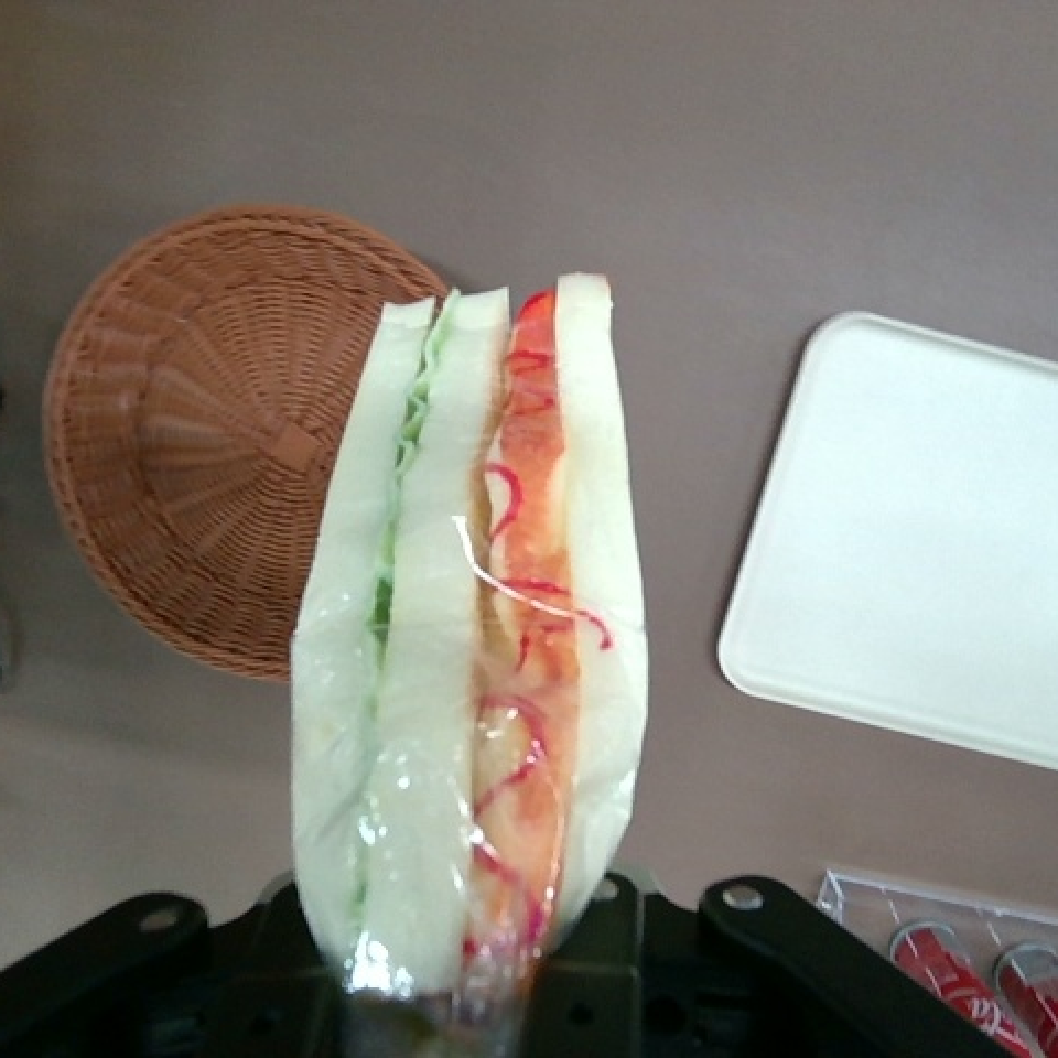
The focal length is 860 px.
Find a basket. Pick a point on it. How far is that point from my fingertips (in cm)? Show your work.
Where the fingertips would meet: at (513, 814), depth: about 16.3 cm
Basket: at (210, 358), depth: about 55.4 cm
Ahead = object depth - fingertip depth = 55.4 - 16.3 = 39.1 cm
Right of the fingertips: about -22.6 cm
Down from the fingertips: about -17.1 cm
Distance = sqrt(ahead^2 + right^2 + down^2) = sqrt(39.1^2 + (-22.6)^2 + (-17.1)^2) = 48.3 cm
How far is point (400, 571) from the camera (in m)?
0.114
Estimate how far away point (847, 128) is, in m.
0.528
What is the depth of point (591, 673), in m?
0.112
